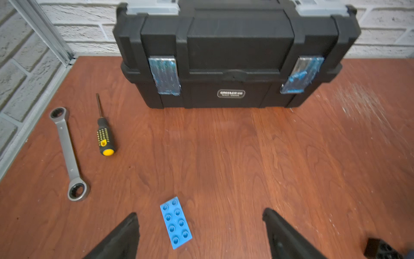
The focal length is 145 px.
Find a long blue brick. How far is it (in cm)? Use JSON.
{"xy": [176, 223], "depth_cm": 22.9}
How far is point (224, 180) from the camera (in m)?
0.280
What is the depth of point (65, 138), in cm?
31.1
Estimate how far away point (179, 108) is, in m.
0.358
